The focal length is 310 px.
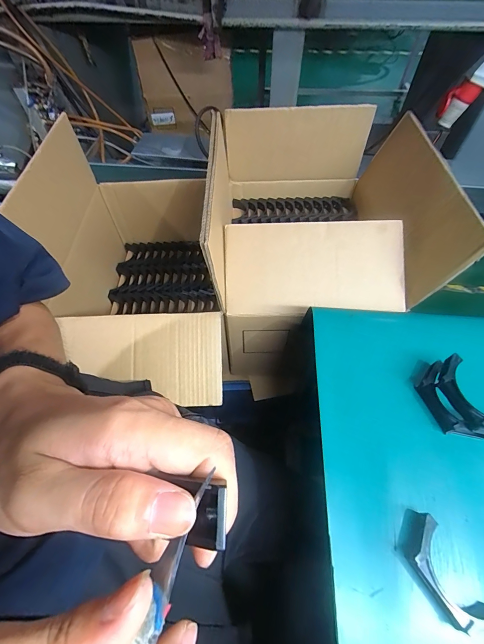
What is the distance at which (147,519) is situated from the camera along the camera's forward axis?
0.107 meters

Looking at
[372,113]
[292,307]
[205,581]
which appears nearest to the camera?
[205,581]

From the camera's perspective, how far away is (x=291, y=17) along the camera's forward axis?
34.18 inches

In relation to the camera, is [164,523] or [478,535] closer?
[164,523]

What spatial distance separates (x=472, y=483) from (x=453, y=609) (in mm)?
118

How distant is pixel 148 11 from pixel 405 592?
1.363 metres

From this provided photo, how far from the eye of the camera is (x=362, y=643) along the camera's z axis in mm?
271

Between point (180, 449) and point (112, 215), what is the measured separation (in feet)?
2.679

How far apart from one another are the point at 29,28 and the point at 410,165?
118.8cm

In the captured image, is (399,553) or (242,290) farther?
(242,290)

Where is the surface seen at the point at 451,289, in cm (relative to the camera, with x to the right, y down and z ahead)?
(92.3, -14.8, 136.2)

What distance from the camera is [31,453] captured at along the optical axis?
0.118 meters

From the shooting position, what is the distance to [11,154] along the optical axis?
3.957ft

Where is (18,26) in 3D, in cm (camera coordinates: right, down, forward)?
(-67.9, -90.0, 91.2)

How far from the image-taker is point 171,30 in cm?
95.1

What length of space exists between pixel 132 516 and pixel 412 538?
0.320 metres

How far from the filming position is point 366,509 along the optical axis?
32.4 cm

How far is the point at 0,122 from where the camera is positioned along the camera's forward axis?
1.317m

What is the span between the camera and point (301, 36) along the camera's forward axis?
932mm

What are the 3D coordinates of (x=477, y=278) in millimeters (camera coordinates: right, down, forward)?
(1031, -193, 1354)

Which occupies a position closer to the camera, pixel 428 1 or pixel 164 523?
pixel 164 523

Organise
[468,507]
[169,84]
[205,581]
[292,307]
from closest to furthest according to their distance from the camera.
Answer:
[468,507]
[205,581]
[292,307]
[169,84]

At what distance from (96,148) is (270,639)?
4.958ft
